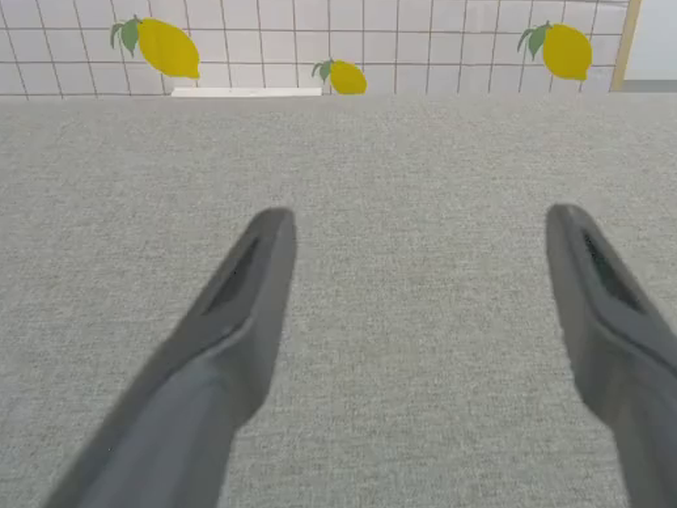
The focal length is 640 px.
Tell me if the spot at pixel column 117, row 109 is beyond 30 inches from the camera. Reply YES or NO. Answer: NO
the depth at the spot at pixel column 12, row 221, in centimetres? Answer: approx. 31.9 centimetres
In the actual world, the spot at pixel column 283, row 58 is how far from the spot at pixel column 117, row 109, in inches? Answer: approx. 21.0 inches
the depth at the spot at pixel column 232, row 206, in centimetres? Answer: approx. 31.8 centimetres
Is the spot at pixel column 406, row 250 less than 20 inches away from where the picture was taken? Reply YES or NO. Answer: YES
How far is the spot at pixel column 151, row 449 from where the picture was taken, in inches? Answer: approx. 2.8 inches
